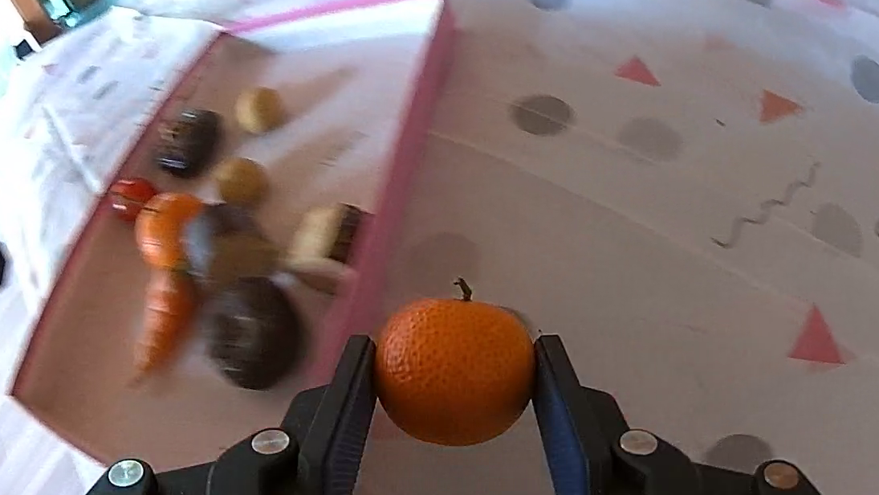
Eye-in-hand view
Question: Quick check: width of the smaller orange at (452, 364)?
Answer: approximately 0.037 metres

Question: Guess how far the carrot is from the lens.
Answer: approximately 0.195 metres

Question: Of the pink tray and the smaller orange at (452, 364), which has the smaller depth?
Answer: the smaller orange

